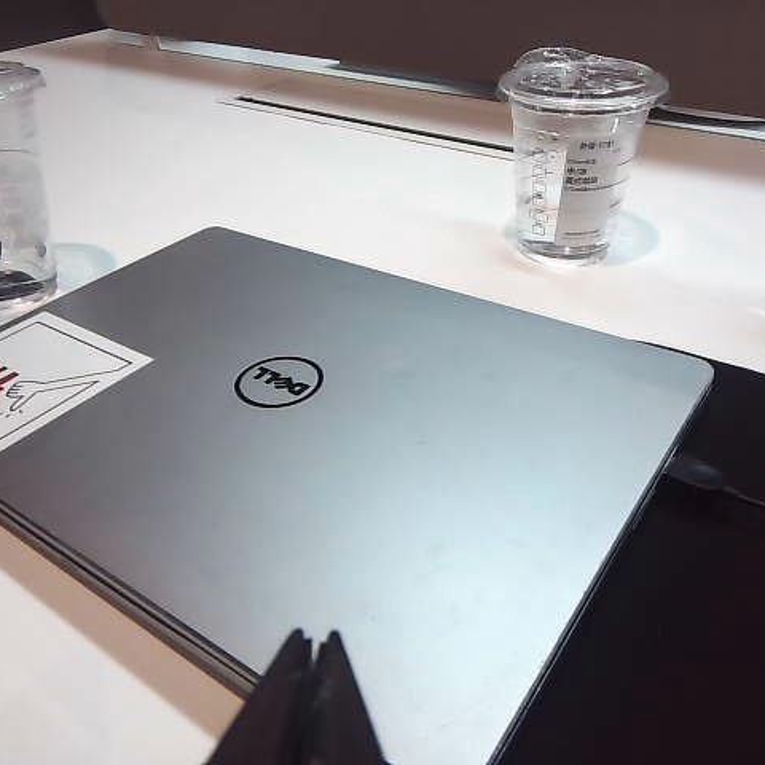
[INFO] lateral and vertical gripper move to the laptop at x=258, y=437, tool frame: left: 47 millimetres / down: 94 millimetres
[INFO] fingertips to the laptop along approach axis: 179 millimetres
